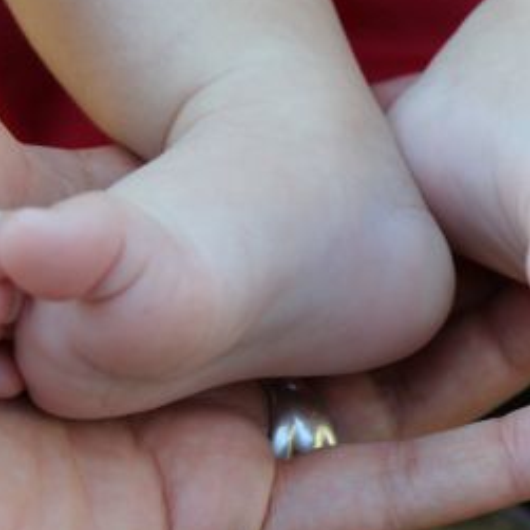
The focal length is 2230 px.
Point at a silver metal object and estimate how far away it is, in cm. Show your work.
Location: (296, 419)
Edges: (275, 381), (313, 450)
Apparent span = sqrt((313 - 275)**2 + (450 - 381)**2) = 79 px
Real span ~ 1.2 cm
Distance = focal length * real span / apparent span = 2230 * 1.2 / 79 = 33.9 cm
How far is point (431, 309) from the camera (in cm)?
31.9
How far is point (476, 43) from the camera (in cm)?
32.5
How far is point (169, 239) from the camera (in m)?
0.272
